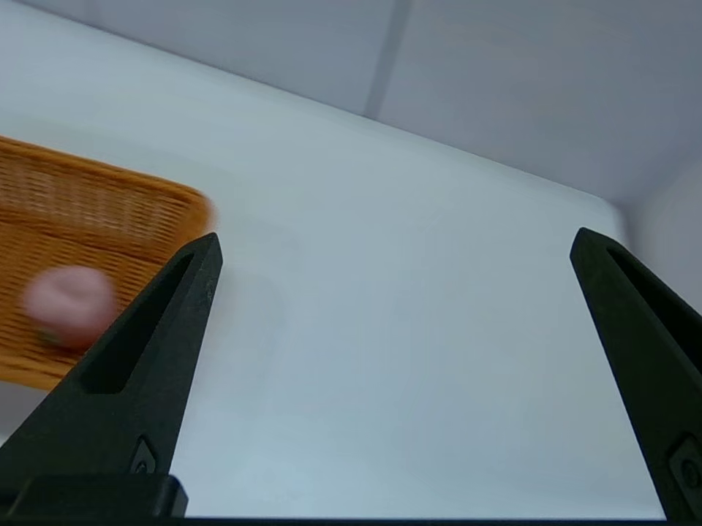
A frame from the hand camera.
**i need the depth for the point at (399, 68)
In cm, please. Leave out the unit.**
72.0

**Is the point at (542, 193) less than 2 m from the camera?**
Yes.

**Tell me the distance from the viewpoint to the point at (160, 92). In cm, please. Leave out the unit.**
69.0

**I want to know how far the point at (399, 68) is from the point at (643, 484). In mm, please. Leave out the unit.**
626

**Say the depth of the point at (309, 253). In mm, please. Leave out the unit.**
581

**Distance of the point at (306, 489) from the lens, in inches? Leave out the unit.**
16.4

